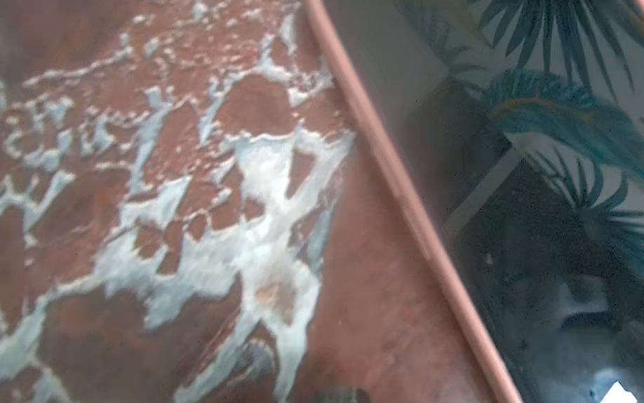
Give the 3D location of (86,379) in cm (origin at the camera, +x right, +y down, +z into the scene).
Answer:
(-4.8, 3.3, 10.3)

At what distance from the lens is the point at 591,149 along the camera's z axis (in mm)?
107

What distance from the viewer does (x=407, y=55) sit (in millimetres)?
105

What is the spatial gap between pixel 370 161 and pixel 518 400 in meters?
0.056

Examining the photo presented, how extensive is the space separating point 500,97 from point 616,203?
35 mm

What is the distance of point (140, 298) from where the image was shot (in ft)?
0.344

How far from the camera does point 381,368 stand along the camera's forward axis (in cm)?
10.8

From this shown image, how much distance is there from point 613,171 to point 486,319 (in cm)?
4.5

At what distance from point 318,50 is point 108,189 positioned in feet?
0.186

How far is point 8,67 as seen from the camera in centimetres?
10.7

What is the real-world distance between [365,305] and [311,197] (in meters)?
0.025

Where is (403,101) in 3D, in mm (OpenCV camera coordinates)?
(18, -21, 104)

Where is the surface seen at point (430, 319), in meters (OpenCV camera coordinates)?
(0.025, 0.024, 0.109)

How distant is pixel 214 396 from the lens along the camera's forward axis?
0.104 meters

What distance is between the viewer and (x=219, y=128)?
109mm

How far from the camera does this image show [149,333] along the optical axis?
10.5 centimetres

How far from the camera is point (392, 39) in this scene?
0.104m

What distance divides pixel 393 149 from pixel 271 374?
2.05 inches
